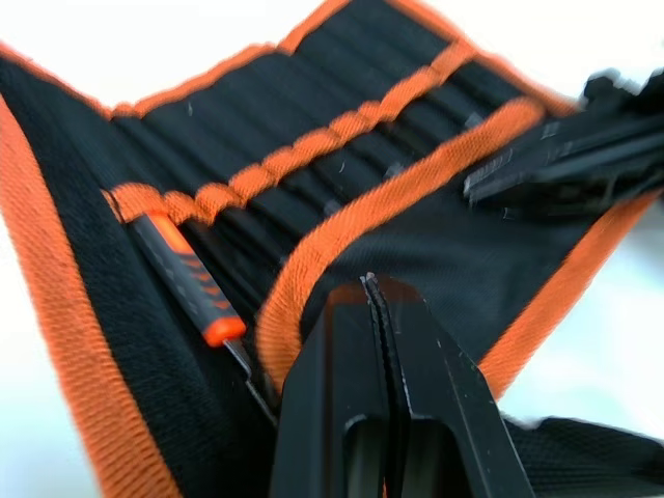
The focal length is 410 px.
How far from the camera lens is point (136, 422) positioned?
76 millimetres

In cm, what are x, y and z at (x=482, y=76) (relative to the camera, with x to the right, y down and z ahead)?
(6.6, -7.6, 17.8)

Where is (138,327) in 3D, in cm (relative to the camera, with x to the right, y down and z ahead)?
(-4.3, 1.7, 8.9)

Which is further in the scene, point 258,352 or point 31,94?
point 31,94

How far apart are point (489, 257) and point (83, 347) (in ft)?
0.34

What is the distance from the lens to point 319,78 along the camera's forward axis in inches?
7.08

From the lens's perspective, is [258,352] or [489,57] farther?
[489,57]

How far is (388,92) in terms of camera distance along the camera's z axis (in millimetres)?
165

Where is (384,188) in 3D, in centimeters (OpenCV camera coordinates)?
(1.7, -1.9, 13.2)

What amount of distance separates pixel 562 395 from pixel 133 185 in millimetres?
132

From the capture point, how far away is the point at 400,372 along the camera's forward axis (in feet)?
0.20

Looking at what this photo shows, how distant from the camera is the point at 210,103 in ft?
0.52

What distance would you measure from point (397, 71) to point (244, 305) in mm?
129

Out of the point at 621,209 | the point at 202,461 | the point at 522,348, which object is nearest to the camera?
the point at 202,461

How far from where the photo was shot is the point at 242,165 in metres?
0.14

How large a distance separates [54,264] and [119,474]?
0.05 meters

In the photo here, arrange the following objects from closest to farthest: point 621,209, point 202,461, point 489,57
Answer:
point 202,461
point 621,209
point 489,57

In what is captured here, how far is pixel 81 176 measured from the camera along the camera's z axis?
115 millimetres

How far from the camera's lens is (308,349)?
0.07 metres

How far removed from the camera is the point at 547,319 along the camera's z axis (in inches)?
4.40

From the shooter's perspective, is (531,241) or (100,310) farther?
(531,241)

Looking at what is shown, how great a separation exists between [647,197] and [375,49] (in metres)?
0.13

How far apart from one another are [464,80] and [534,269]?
9.7cm
